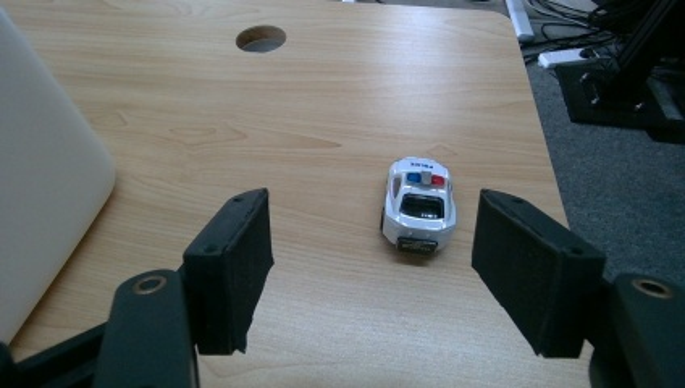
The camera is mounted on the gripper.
real distance the small white toy police car at 419,204 to the wooden table at 243,122: 6 inches
distance the surface at 676,173 to the surface at 454,160: 48 inches
the surface at 310,189–the surface at 272,299 distance: 3 inches
farthest of the wooden table at 243,122 and the small white toy police car at 419,204: the wooden table
